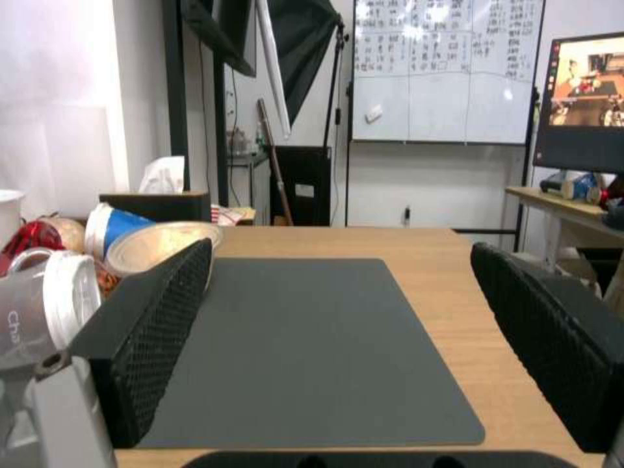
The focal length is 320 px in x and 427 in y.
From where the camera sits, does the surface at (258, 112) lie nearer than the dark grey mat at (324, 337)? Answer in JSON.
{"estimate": false}
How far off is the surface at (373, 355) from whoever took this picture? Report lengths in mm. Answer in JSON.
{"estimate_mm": 364}
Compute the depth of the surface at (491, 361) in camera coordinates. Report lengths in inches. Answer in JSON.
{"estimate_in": 14.0}
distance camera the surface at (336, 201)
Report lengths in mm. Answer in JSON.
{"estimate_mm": 2999}
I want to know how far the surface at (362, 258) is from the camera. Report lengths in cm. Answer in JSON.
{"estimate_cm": 65.6}
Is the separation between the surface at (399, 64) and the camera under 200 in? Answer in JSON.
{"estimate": true}
